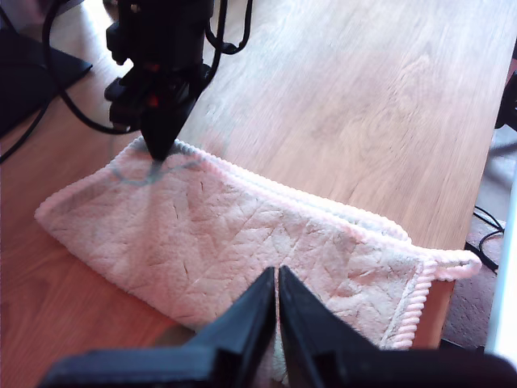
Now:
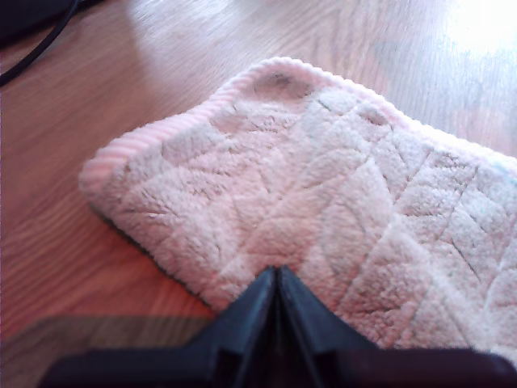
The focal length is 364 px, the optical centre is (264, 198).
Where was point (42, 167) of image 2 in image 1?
[31, 200]
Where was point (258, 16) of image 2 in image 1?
hidden
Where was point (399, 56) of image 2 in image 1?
[245, 112]
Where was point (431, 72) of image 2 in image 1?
[260, 123]
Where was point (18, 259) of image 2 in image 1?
[19, 246]
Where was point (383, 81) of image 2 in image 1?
[227, 132]
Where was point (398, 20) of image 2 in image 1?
[256, 82]
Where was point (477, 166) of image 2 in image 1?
[243, 188]
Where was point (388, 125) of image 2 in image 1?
[204, 167]
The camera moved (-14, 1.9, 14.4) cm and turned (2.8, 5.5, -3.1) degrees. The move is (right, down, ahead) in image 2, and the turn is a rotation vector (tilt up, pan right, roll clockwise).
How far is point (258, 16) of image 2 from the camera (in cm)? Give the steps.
Match in image 1: hidden, so can't triangulate
Depth by eye ~ 26.4 cm
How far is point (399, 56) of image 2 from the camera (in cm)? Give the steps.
Match in image 1: (245, 112)
Lens distortion: small
Corrected for the turn = (245, 112) rotated by (-2.8, -5.5, 3.1) degrees = (214, 128)
Disparity in x = 214 - 399 = -185 px
Pixels from centre = 214 - 264 = -50 px
Depth = (focal length * move right - pixels from centre * move ahead) / disparity = (364 * (-14) - (-50) * 14.4) / (-185) = (-5096 - (-720)) / (-185) = -4376 / (-185) = 23.7 cm
